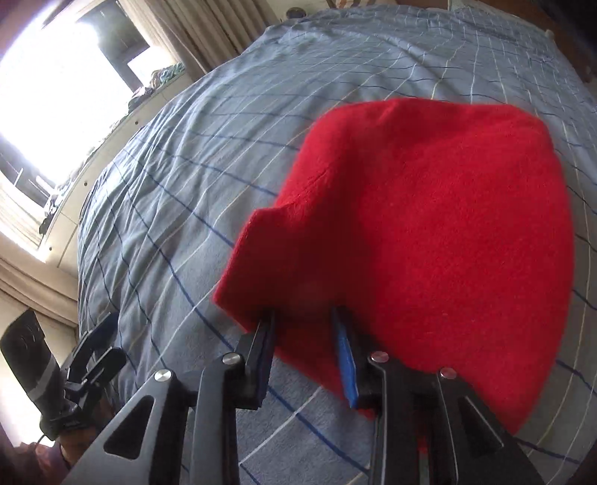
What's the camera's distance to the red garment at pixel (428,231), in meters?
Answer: 0.108 meters.
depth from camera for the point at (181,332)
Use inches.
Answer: 5.7 inches.
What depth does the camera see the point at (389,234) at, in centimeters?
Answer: 11.6 centimeters.
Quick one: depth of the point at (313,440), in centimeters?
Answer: 8.7 centimeters.
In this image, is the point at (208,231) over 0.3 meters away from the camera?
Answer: No.
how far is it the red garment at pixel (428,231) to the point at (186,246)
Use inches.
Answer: 7.3 inches.
